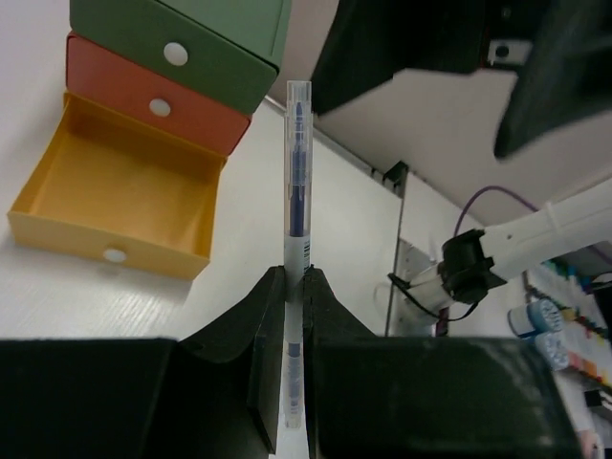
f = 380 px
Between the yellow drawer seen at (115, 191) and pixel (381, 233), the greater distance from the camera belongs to pixel (381, 233).
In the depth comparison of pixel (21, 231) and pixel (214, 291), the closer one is pixel (21, 231).
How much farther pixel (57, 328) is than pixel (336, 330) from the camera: 26.9 cm.
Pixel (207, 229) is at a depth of 44.8 cm.
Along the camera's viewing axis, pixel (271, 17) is 39.9 cm out.
